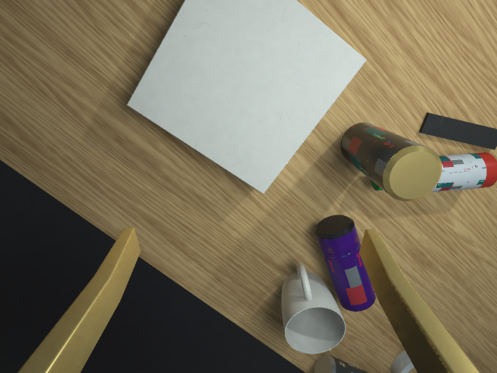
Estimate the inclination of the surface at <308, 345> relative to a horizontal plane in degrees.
89
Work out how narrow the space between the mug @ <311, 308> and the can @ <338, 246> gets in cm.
0.7
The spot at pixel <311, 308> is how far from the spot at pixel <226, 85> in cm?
35.6
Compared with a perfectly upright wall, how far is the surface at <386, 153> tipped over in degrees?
0
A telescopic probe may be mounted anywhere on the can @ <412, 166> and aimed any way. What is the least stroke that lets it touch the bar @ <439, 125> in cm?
4.9
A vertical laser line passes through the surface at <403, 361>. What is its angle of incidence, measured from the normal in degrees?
90
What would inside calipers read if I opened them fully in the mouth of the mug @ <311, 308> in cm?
7.7
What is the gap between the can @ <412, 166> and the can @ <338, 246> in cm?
7.0
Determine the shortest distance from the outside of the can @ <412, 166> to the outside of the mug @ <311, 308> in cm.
14.8
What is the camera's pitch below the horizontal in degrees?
69
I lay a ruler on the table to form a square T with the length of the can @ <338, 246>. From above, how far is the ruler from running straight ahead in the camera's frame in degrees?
69
